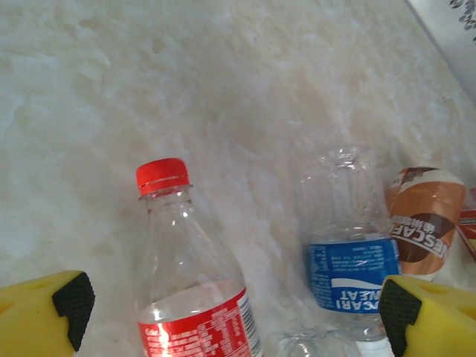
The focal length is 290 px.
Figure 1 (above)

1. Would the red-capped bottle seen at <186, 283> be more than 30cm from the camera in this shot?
nope
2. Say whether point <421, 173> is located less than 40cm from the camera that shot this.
yep
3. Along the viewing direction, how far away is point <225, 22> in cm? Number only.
26.1
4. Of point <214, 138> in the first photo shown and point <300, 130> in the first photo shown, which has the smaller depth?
point <214, 138> in the first photo shown
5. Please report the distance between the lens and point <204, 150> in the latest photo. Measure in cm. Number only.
22.5
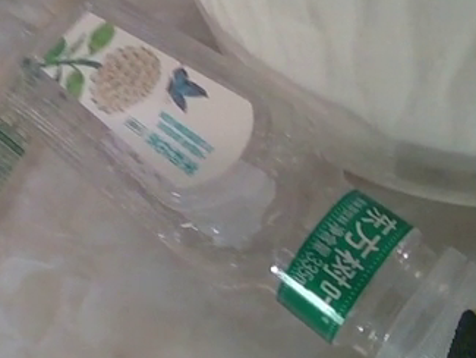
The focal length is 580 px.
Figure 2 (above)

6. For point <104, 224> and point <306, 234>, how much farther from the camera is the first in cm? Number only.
5.9
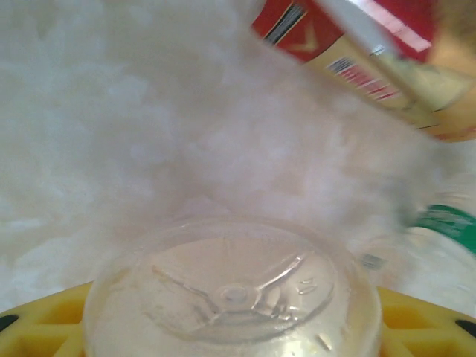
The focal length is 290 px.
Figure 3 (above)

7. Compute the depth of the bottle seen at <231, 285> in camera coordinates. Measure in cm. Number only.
7.3
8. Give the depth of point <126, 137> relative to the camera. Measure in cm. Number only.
15.4
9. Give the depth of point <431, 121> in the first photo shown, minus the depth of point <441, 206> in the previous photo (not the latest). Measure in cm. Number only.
17.3
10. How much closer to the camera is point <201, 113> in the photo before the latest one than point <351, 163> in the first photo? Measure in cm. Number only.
5.3
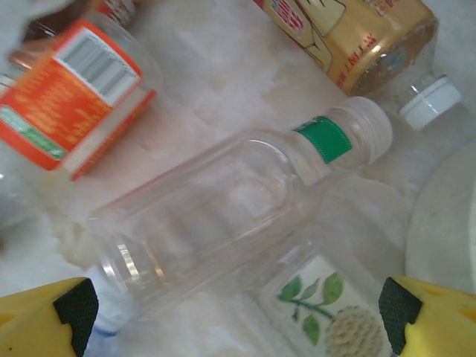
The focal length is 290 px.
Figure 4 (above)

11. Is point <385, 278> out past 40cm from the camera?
nope
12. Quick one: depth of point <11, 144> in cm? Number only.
14.5
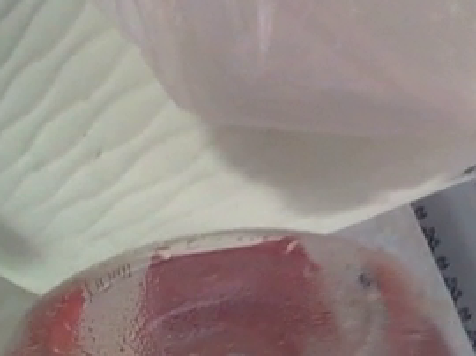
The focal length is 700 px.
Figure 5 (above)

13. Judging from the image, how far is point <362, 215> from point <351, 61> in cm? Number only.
12.6
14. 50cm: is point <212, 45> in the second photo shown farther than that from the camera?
nope
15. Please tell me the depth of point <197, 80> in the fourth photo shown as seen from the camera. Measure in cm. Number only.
22.2
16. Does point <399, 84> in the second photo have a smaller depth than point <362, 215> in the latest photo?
yep
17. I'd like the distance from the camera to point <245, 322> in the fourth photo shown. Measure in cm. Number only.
17.0
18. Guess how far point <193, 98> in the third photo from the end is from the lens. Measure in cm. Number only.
16.1
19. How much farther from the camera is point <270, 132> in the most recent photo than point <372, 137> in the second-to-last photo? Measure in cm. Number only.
6.7
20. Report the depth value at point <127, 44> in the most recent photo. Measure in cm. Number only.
22.7
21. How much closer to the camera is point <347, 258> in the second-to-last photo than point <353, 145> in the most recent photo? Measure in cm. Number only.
4.2
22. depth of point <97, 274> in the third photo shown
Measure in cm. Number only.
15.2
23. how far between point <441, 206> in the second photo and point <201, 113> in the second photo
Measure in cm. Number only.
9.0
